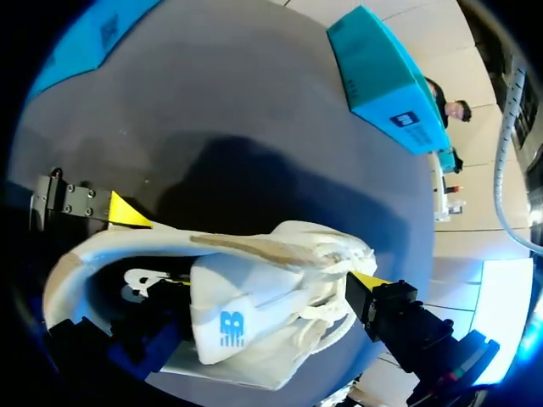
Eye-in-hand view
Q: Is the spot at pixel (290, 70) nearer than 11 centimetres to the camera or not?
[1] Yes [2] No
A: [2]
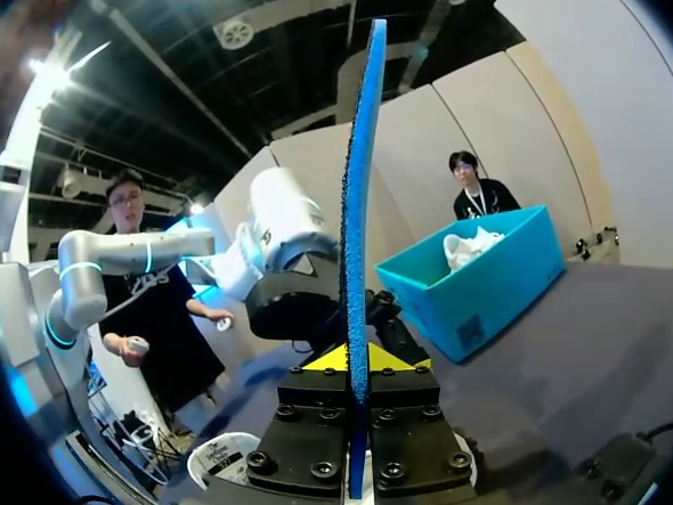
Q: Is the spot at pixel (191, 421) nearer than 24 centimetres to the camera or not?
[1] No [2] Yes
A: [1]
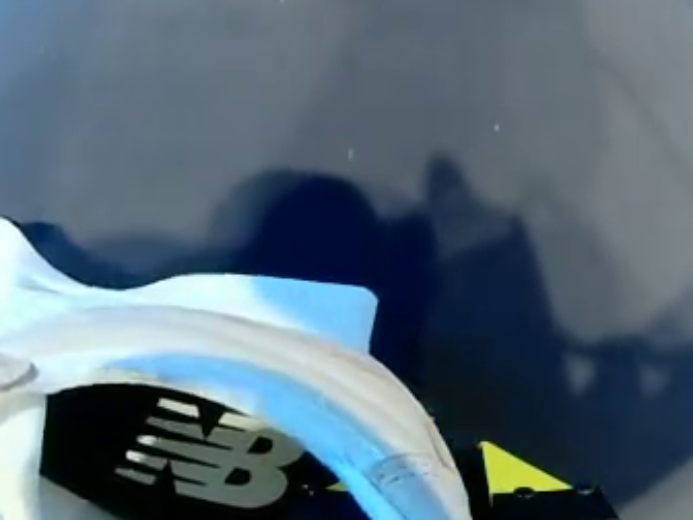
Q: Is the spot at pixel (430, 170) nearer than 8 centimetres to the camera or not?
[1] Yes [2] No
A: [2]
